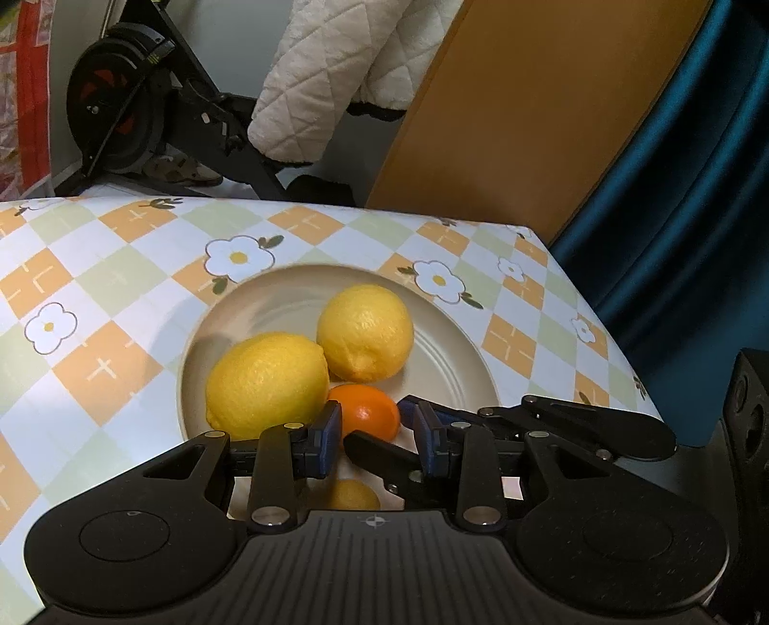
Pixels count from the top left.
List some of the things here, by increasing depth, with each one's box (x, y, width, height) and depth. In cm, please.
yellow lemon: [206, 332, 123, 108]; 15.2 cm
yellow lemon: [324, 479, 57, 31]; 15.9 cm
yellow lemon: [317, 284, 97, 99]; 18.9 cm
beige plate: [177, 264, 322, 254]; 25.7 cm
brown wooden panel: [367, 0, 342, 242]; 41.1 cm
white quilted blanket: [248, 0, 214, 163]; 47.3 cm
black exercise machine: [57, 0, 297, 206]; 65.9 cm

